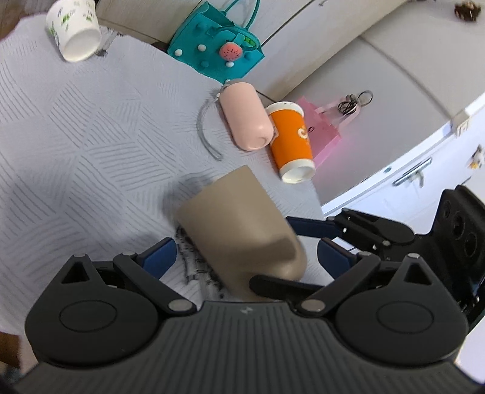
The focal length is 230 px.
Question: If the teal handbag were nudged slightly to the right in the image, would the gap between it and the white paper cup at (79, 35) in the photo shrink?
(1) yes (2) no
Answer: (2) no

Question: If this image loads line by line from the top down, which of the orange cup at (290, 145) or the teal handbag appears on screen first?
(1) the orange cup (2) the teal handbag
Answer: (2) the teal handbag

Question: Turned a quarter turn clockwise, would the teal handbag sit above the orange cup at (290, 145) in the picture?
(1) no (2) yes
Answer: (2) yes

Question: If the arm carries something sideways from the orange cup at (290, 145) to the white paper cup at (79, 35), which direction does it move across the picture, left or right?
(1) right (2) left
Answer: (2) left

